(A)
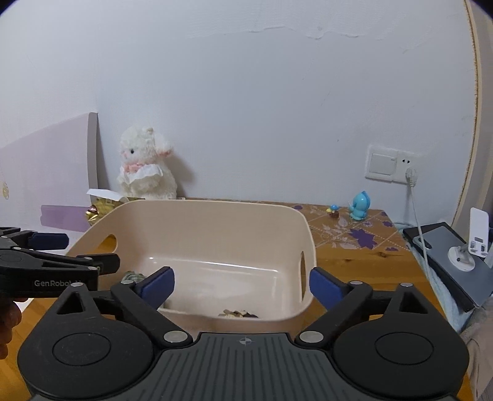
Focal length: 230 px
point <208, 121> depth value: 0.547 m
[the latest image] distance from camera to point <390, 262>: 0.384 m
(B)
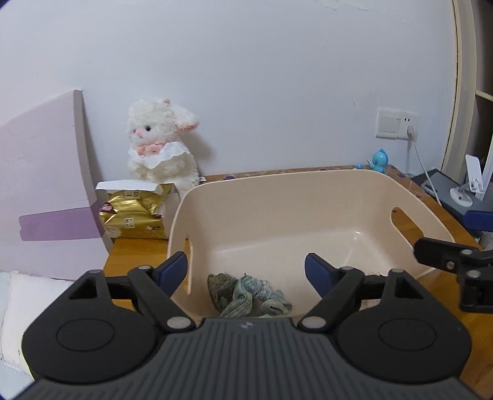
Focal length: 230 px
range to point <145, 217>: 0.370 m
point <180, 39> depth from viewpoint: 0.404 m
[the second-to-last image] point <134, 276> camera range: 0.327 m
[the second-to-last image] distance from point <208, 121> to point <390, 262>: 0.532 m
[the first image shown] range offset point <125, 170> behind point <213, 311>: 0.211 m
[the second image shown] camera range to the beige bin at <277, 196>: 0.327 m
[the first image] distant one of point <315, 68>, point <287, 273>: point <315, 68>
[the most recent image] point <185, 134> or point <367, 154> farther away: point <367, 154>
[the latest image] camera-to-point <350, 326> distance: 0.055 m
